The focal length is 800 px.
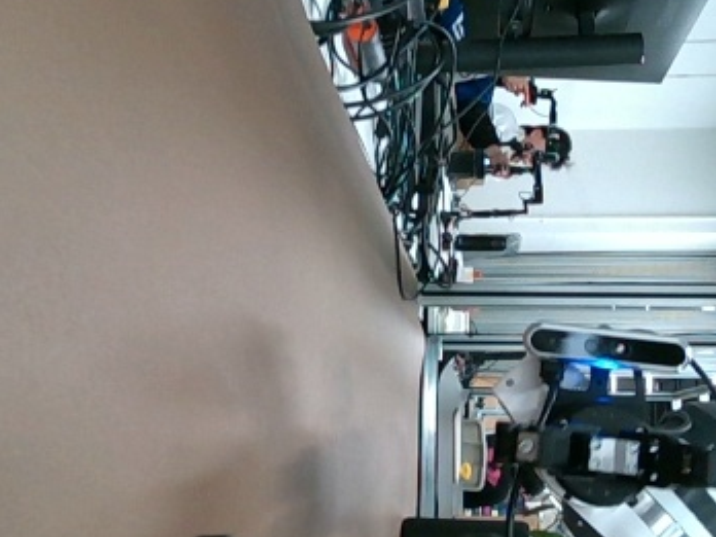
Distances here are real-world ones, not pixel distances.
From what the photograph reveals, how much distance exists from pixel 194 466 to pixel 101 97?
17.3 centimetres

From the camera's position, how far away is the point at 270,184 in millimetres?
491

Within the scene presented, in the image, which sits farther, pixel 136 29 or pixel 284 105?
pixel 284 105

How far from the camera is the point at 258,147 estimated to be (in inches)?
18.29

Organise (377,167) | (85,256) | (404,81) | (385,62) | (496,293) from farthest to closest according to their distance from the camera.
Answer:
(496,293)
(377,167)
(404,81)
(385,62)
(85,256)

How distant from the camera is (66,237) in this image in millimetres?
253

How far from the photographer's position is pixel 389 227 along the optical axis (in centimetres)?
109.7

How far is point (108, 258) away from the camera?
0.280 metres

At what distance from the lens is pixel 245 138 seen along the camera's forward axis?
1.448ft

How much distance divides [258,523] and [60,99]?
299mm

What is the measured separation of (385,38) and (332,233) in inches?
10.04

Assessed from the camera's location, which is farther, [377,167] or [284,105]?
[377,167]

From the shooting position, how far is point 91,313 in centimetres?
26.8

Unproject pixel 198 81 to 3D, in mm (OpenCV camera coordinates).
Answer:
(-72, -85, 367)

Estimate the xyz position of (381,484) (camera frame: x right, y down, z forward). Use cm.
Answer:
(3.1, 27.7, 102.1)

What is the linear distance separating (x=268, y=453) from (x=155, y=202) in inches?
8.82

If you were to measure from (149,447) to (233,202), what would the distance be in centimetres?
15.0

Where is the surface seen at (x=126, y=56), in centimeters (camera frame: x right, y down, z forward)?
(-8.4, -7.7, 29.4)

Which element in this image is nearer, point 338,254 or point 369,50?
point 338,254

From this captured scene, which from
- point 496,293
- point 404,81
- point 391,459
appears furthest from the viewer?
point 496,293

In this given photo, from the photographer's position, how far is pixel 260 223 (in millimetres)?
470

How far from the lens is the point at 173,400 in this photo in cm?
34.1

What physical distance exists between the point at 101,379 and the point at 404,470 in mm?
1060
